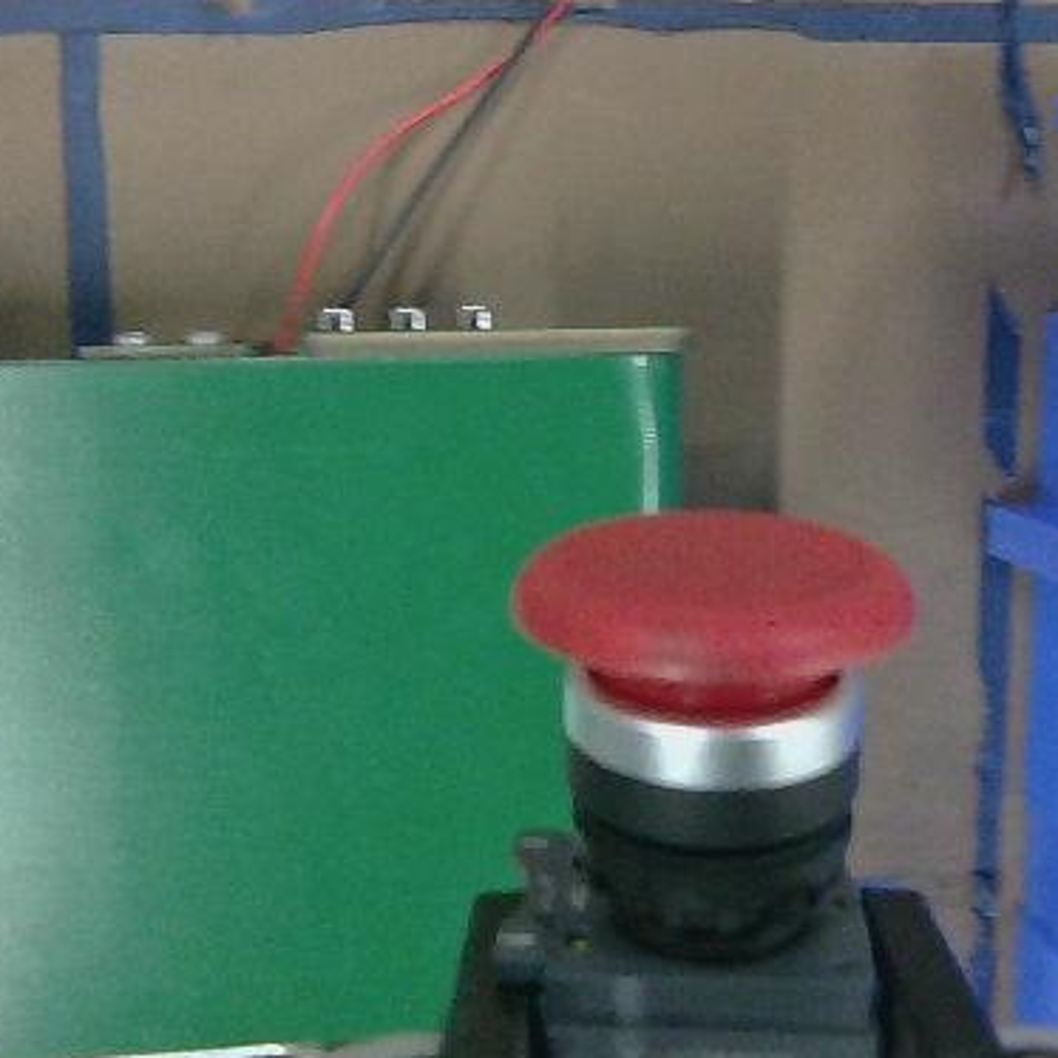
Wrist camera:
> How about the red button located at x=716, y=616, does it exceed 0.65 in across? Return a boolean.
true
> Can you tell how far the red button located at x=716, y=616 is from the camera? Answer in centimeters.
13
